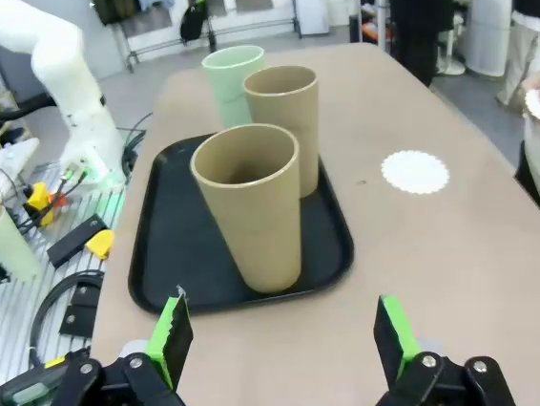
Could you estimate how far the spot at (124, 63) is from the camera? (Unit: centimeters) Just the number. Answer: 371.6
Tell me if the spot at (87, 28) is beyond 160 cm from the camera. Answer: Yes
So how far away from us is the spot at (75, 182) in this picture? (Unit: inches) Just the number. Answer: 29.8
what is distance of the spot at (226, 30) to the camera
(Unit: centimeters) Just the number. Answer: 373.9
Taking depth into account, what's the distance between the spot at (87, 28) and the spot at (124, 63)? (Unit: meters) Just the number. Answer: 0.667
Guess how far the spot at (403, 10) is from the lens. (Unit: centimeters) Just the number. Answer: 184.7
